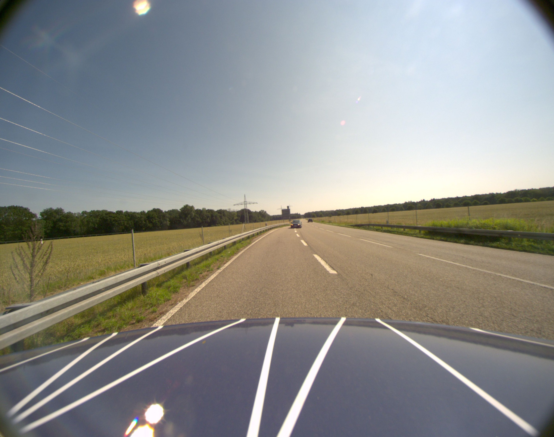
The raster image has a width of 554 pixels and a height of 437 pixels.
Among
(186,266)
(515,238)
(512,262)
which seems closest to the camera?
(186,266)

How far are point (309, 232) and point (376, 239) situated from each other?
8.26 m

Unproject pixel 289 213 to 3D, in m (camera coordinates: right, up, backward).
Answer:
(3.76, 2.14, -61.84)

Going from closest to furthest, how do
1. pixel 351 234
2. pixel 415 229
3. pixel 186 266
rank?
pixel 186 266 < pixel 415 229 < pixel 351 234

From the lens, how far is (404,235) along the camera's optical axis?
1598 cm

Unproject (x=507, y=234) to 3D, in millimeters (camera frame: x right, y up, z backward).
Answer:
(10707, -652, -9086)

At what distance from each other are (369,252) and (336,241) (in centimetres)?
475

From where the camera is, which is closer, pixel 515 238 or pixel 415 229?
pixel 515 238

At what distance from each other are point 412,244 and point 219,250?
36.1 ft

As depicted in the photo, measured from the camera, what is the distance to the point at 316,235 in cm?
1869

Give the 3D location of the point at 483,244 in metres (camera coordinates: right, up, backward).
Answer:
(10.70, -1.24, -10.13)

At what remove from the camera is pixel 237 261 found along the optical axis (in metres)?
7.95

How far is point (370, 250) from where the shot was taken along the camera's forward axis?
972cm

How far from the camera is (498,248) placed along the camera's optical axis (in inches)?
353

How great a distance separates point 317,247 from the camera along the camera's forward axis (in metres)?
11.2

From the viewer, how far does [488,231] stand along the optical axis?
33.6 feet

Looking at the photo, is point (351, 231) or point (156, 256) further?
point (351, 231)

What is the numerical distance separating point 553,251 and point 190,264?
13349mm

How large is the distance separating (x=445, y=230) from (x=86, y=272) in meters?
21.7

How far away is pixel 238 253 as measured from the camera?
9711 millimetres

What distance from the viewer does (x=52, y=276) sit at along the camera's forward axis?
965cm

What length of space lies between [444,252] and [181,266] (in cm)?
1056
